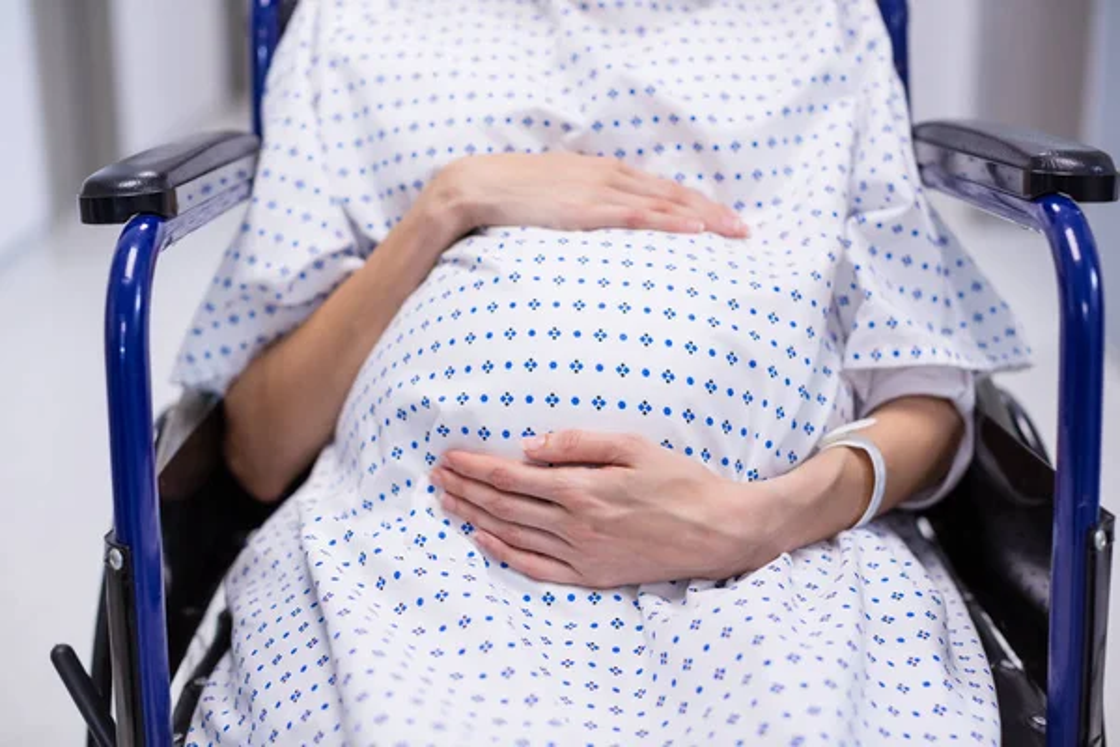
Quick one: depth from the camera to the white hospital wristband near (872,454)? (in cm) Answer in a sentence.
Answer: The distance from the camera to the white hospital wristband near (872,454) is 117.7 cm.
